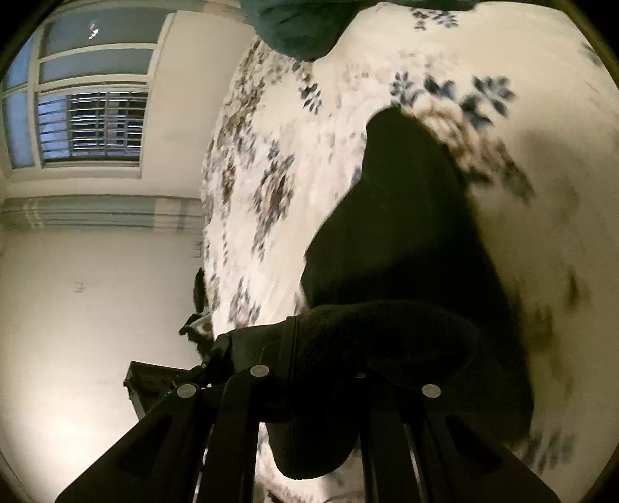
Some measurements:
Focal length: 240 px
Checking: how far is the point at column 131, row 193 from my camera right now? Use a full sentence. The point at column 131, row 193 lies at roughly 1.601 m from the camera.
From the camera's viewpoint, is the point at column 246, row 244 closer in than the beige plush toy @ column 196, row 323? I'd need a view that shows the beige plush toy, and this one doesn't.
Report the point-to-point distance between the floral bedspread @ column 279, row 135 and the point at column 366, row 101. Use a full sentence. The floral bedspread @ column 279, row 135 and the point at column 366, row 101 sit about 0.251 m from each other.
